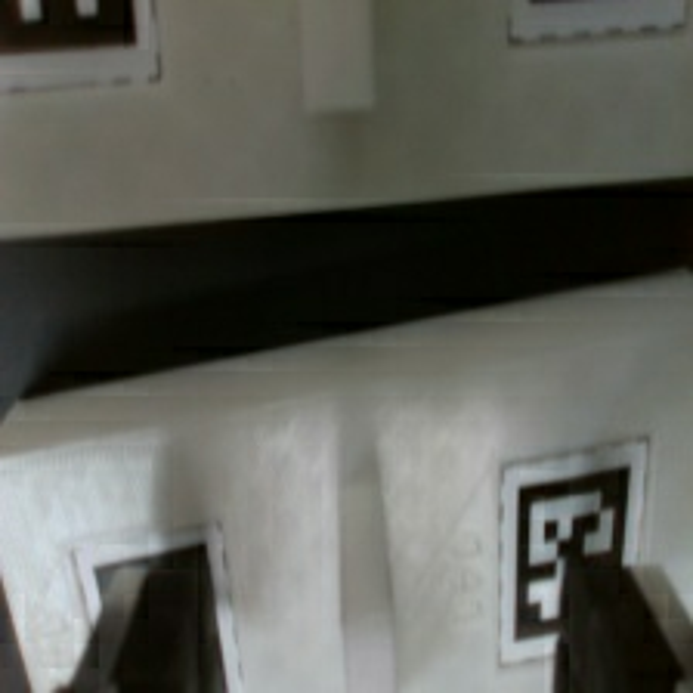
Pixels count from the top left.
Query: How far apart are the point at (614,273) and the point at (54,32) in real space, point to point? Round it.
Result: 9 centimeters.
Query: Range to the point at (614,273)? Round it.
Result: 9 centimeters.
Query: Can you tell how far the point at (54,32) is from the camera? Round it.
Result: 7 centimeters.
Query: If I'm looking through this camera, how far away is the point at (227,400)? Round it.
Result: 8 centimeters.
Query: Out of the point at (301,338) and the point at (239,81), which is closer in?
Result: The point at (239,81).
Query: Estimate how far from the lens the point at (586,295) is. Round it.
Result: 9 centimeters.
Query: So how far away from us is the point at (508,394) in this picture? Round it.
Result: 8 centimeters.
